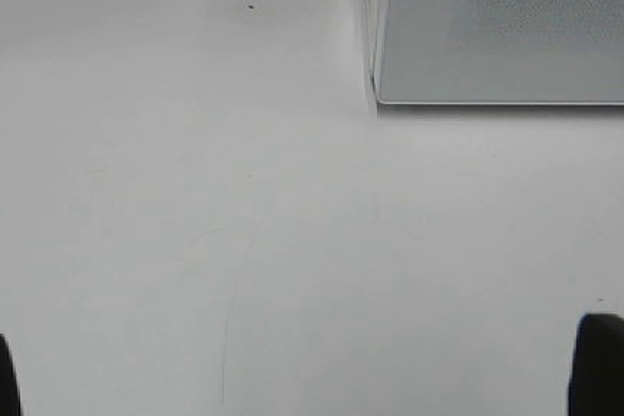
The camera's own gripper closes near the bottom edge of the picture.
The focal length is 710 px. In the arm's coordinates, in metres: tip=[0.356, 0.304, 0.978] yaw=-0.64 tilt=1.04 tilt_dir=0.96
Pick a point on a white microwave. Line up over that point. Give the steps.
White microwave: pixel (499, 3)
Where the gripper would land: below the picture
Gap right in the picture ≈ 0.130 m
Gap up in the picture ≈ 0.350 m
Picture right, in the arm's axes = (cos(yaw), sin(yaw)) = (cos(-0.64), sin(-0.64)) = (0.802, -0.597)
Picture up, in the arm's axes = (-sin(yaw), cos(yaw)) = (0.597, 0.802)
Move = gap right × picture right + gap up × picture up = 0.130 × (0.802, -0.597) + 0.350 × (0.597, 0.802) = (0.313, 0.203) m
Goal = tip + move = (0.356, 0.304) + (0.313, 0.203) = (0.669, 0.507) m
Length of the move = √(0.313² + 0.203²) = 0.373 m
Lined up to begin with (within 0.02 m)? 0.373 ≥ 0.02, so no
